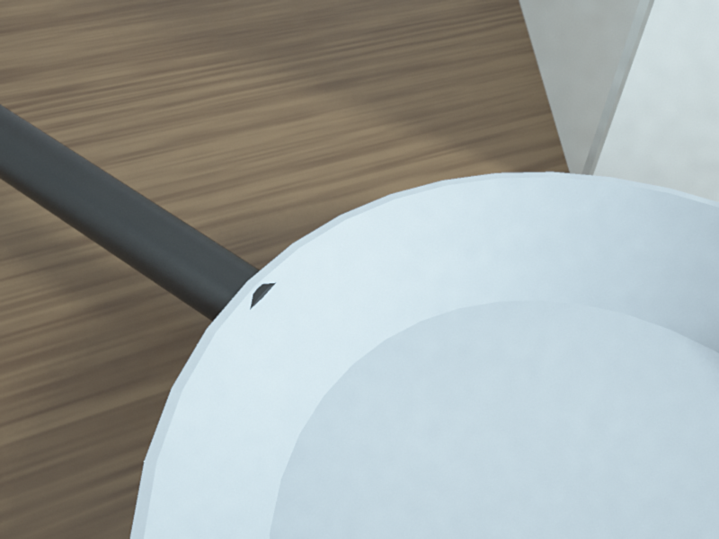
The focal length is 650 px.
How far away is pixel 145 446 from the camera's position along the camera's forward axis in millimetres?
208

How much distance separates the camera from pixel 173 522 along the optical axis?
0.153 metres

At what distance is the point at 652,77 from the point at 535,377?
12.9 centimetres

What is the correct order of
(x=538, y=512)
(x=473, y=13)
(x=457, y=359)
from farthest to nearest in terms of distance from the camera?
(x=473, y=13) > (x=457, y=359) > (x=538, y=512)

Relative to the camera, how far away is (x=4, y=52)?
0.382 metres

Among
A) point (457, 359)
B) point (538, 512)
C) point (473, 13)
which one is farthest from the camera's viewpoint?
point (473, 13)

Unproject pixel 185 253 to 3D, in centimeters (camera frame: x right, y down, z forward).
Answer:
(-5.4, -0.5, 20.1)

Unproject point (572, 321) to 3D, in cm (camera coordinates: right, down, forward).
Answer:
(8.0, 1.9, 24.3)

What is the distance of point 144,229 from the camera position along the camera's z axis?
8.03 inches

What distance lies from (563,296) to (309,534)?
5.11 inches

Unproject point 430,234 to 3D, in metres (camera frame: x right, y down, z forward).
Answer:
(0.026, -0.013, 0.234)

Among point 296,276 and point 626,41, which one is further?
point 626,41

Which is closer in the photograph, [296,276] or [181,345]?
[296,276]

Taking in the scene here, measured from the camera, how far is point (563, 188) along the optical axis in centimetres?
23.7

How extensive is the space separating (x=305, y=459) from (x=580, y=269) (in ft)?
0.409

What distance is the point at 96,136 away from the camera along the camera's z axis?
1.068 ft

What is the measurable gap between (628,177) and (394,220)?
12.7cm

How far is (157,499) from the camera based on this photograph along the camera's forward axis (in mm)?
151

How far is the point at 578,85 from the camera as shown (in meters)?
0.306

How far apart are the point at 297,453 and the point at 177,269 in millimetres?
68

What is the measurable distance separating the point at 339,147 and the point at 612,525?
0.684 ft

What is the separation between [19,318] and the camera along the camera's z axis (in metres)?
0.243
